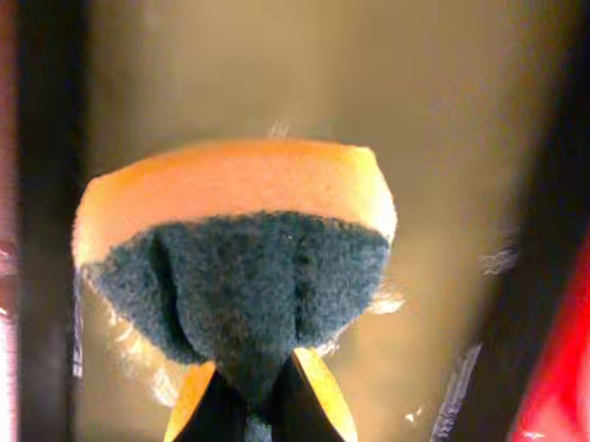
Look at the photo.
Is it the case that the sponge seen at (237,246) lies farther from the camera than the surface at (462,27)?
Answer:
No.
